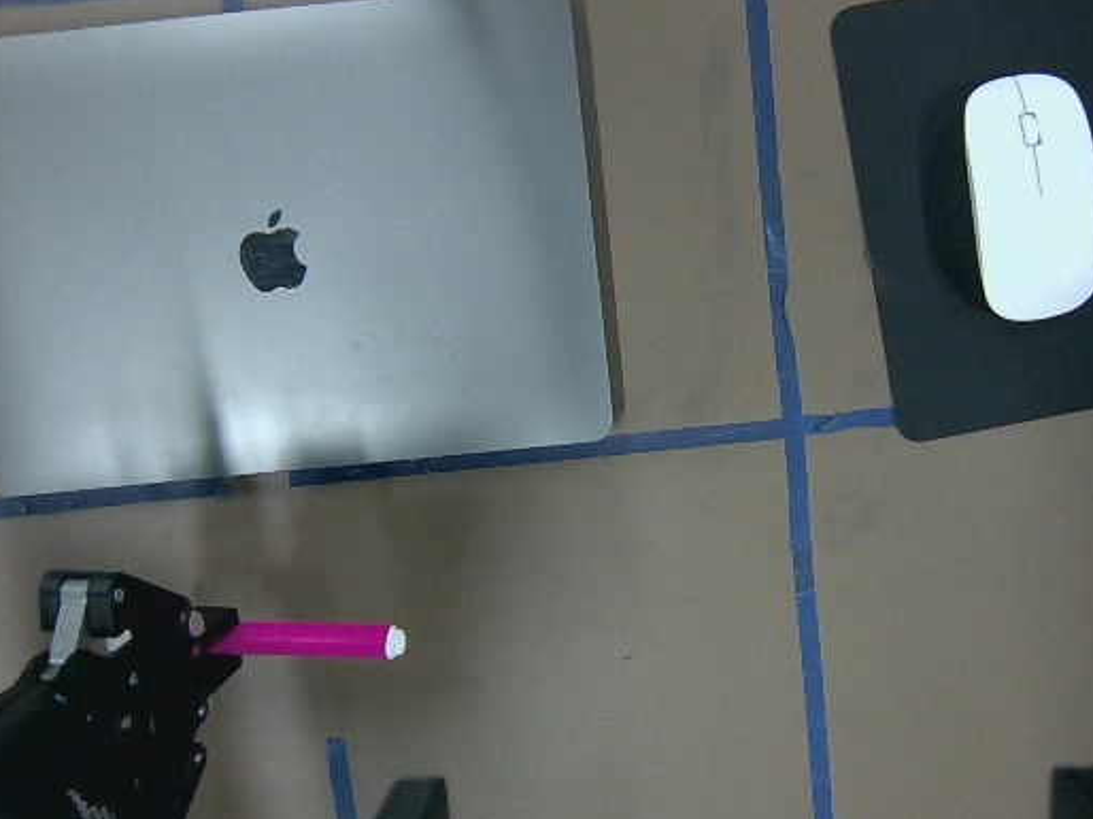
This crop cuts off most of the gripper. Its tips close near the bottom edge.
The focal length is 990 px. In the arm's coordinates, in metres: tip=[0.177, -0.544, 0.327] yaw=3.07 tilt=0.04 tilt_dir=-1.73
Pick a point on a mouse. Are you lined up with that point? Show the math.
Mouse: at (1028, 128)
Spot straight below the gripper: (694, 508)
Gap right in the picture ≈ 0.156 m
Gap up in the picture ≈ 0.176 m
Picture right, in the arm's axes = (cos(yaw), sin(yaw)) = (cos(3.07), sin(3.07)) = (-0.997, 0.072)
Picture up, in the arm's axes = (-sin(yaw), cos(yaw)) = (-0.072, -0.997)
Move = gap right · picture right + gap up · picture up = 0.156 · (-0.997, 0.072) + 0.176 · (-0.072, -0.997) = (-0.168, -0.164) m
New position = tip + move = (0.177, -0.544) + (-0.168, -0.164) = (0.009, -0.708) m
Distance to move = √((-0.168)² + (-0.164)²) = 0.235 m
Lined up (within 0.02 m)? 0.235 ≥ 0.02, so no
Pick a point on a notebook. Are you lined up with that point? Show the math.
Notebook: at (290, 237)
Spot straight below the gripper: (694, 508)
Gap right in the picture ≈ -0.191 m
Gap up in the picture ≈ 0.138 m
Picture right, in the arm's axes = (cos(yaw), sin(yaw)) = (cos(3.07), sin(3.07)) = (-0.997, 0.072)
Picture up, in the arm's axes = (-sin(yaw), cos(yaw)) = (-0.072, -0.997)
Move = gap right · picture right + gap up · picture up = -0.191 · (-0.997, 0.072) + 0.138 · (-0.072, -0.997) = (0.180, -0.151) m
New position = tip + move = (0.177, -0.544) + (0.180, -0.151) = (0.357, -0.695) m
Distance to move = √(0.180² + (-0.151)²) = 0.235 m
Lined up (within 0.02 m)? 0.235 ≥ 0.02, so no
